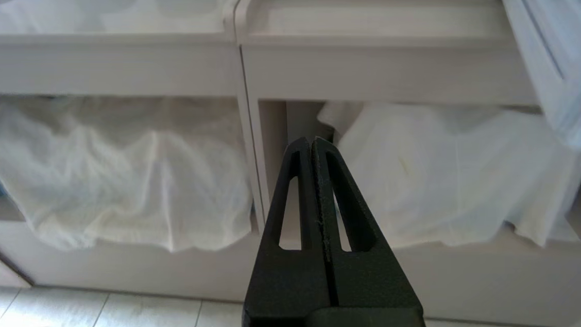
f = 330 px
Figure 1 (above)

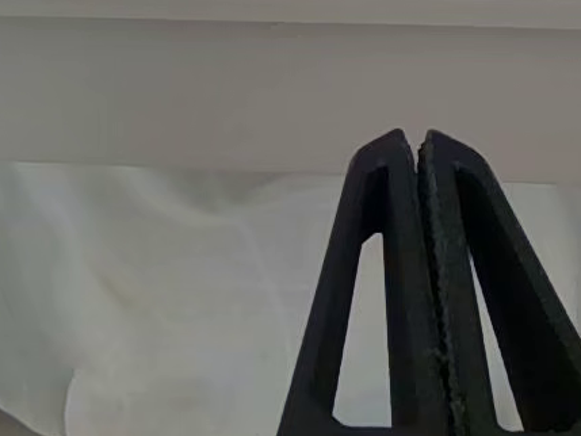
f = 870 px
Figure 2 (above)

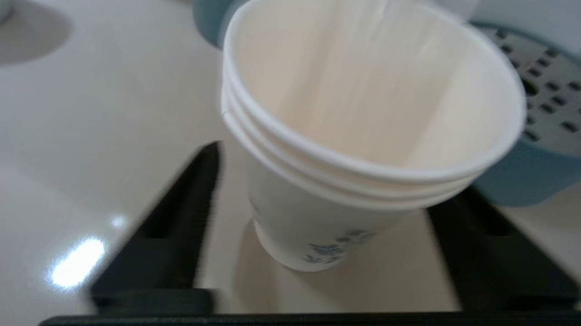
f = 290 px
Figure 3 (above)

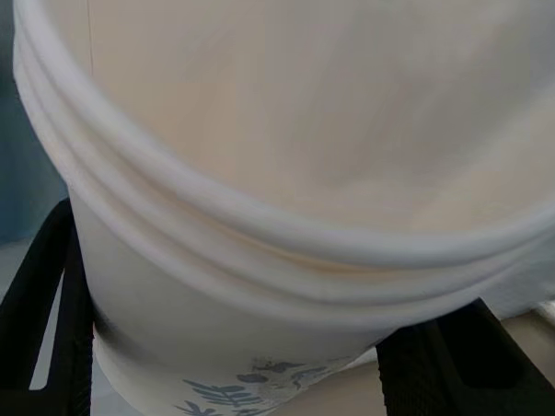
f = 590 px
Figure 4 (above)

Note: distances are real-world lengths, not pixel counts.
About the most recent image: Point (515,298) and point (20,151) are 0.24 meters apart.
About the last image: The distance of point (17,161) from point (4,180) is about 0.01 meters.
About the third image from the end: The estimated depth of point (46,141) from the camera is 0.39 meters.
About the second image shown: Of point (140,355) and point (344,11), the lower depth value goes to point (344,11).
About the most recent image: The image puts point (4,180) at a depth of 0.23 meters.
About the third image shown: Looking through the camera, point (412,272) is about 0.16 meters away.
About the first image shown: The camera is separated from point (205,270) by 0.93 meters.
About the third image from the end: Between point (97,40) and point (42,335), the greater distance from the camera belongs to point (42,335).
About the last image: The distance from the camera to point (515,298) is 0.31 meters.
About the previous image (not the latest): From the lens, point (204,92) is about 0.22 meters away.
